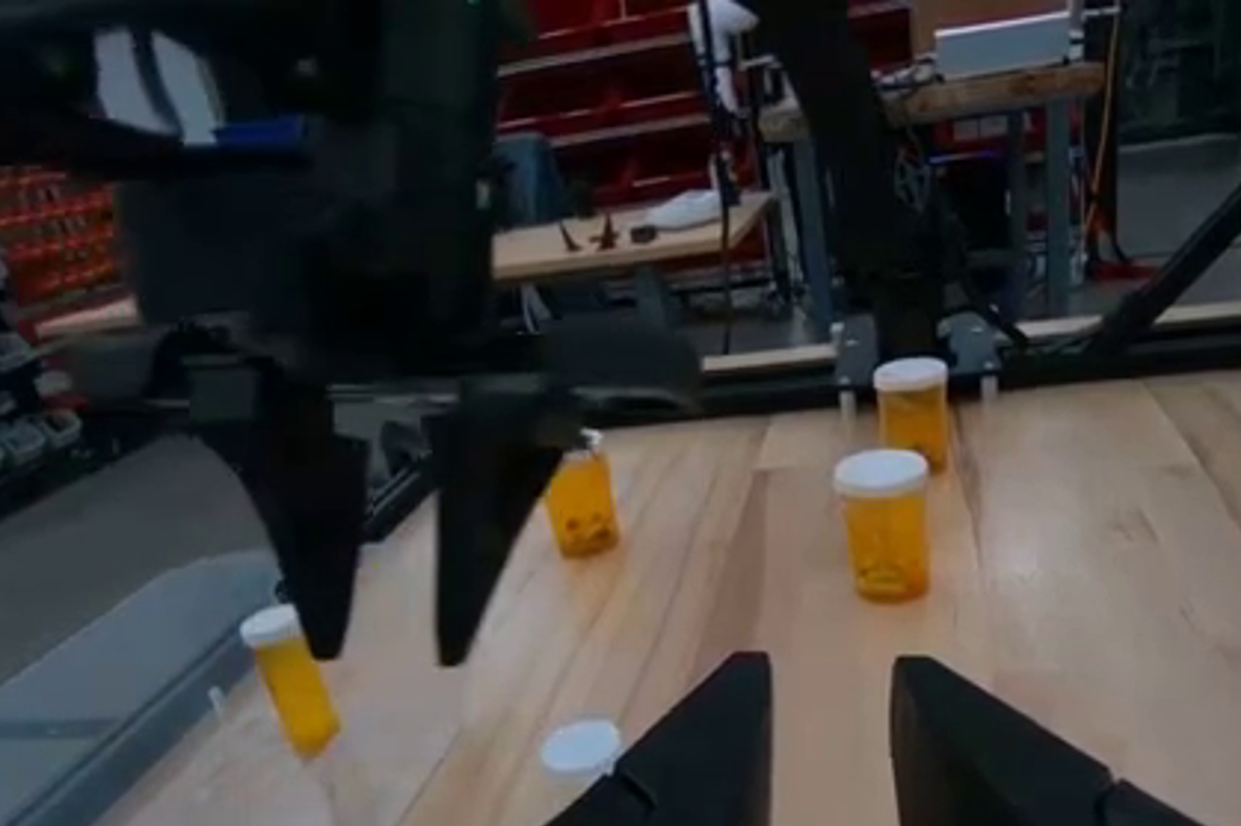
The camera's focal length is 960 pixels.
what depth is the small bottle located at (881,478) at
around 45.5cm
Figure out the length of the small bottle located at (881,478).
around 7.4cm
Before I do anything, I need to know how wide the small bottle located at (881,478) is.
around 3.7cm
